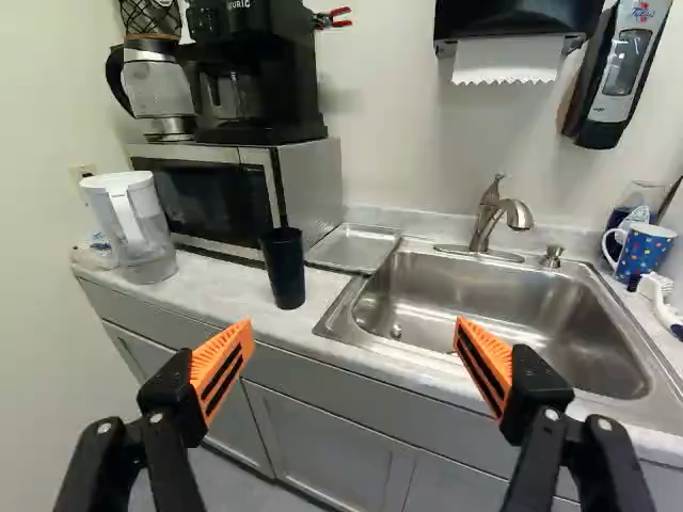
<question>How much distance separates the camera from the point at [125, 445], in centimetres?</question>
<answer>It's roughly 10.0 cm from the lens.</answer>
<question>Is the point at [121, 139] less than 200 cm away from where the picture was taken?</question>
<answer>Yes</answer>
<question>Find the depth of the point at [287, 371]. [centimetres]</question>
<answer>About 55.6 cm.</answer>
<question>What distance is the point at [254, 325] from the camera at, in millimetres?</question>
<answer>The depth is 538 mm.</answer>
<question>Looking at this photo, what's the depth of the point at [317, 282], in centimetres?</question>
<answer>Approximately 67.0 cm.</answer>
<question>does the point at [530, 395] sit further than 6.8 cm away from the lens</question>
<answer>Yes</answer>
